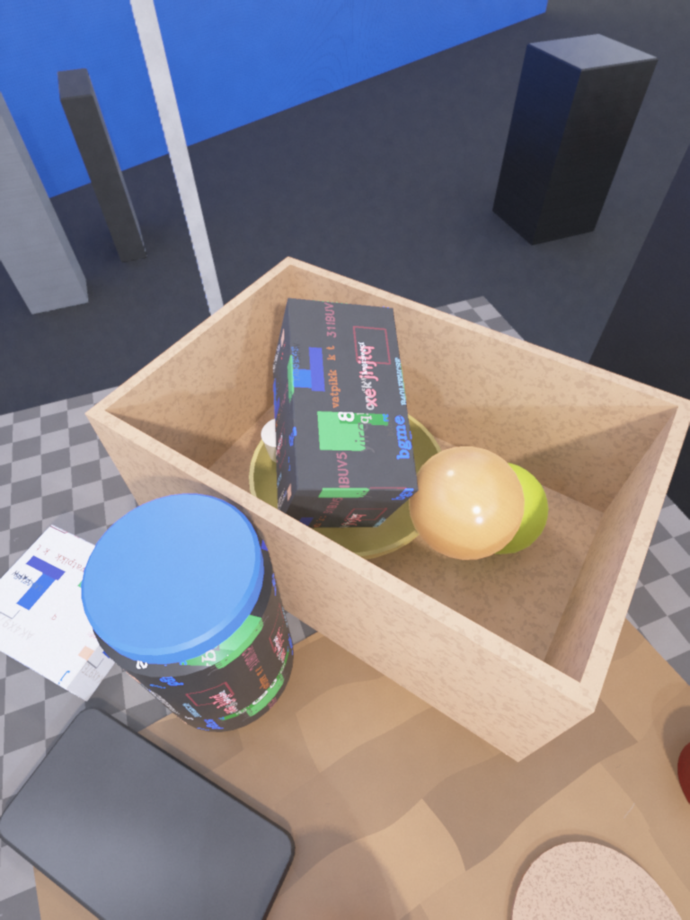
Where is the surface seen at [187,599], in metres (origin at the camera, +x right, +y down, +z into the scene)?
(-0.066, 0.059, 0.219)

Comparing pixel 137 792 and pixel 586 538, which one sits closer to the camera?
pixel 137 792

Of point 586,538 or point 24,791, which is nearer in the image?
point 24,791

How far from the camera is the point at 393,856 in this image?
0.273 m

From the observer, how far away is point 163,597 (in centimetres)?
21.9

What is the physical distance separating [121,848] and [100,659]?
100mm

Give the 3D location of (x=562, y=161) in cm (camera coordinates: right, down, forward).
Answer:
(67.5, -92.5, 161.4)

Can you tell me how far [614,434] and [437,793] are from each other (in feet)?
0.804

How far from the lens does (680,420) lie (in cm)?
29.9

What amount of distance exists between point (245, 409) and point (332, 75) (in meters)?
3.056

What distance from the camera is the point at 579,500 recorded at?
0.403 meters

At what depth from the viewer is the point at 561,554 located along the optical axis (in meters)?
0.377

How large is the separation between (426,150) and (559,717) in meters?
2.593

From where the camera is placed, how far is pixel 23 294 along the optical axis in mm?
1560

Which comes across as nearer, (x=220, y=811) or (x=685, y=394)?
(x=220, y=811)

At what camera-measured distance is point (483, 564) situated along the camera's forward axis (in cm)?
37.3

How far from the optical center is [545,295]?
1.646 m

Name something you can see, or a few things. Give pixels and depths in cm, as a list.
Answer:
- ball [467, 503]: 27.7 cm
- jar [191, 610]: 21.6 cm
